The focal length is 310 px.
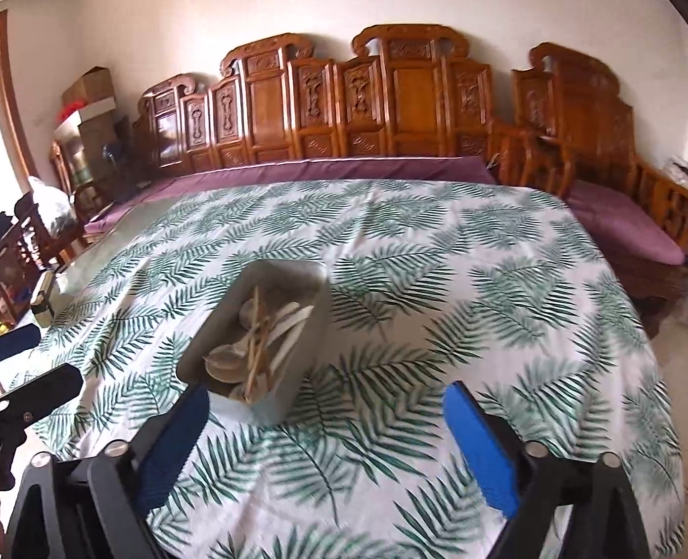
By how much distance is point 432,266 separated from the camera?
44.9cm

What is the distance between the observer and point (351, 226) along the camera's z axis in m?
0.566

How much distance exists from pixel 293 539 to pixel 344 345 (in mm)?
219

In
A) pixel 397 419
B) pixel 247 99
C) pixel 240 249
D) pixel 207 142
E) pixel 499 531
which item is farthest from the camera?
pixel 207 142

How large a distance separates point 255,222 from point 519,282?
51.6 cm

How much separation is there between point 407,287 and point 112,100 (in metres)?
2.242

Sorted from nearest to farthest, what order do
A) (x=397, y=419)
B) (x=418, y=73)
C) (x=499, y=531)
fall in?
(x=499, y=531), (x=397, y=419), (x=418, y=73)

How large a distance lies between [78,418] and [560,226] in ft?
3.000

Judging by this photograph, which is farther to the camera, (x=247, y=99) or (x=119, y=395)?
(x=247, y=99)

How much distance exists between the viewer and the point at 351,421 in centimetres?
27.2

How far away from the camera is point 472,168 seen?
1070 mm

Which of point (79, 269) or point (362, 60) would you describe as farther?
point (362, 60)

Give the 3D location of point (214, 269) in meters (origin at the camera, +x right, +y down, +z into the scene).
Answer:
(-0.228, -0.020, 0.505)

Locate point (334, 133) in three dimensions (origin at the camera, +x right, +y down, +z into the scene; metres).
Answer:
(-0.038, -0.677, 1.296)

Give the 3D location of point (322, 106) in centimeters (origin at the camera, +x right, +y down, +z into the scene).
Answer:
(-8.7, -80.7, 125.5)

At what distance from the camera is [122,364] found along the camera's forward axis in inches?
13.59

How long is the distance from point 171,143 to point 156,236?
1.258 m

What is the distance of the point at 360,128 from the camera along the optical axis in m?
1.262

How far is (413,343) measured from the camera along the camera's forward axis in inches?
13.39

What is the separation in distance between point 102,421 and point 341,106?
1.402 meters

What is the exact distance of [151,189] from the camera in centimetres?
146.2

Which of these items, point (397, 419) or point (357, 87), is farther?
point (357, 87)

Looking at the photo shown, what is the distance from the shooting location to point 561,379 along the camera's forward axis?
27.0cm
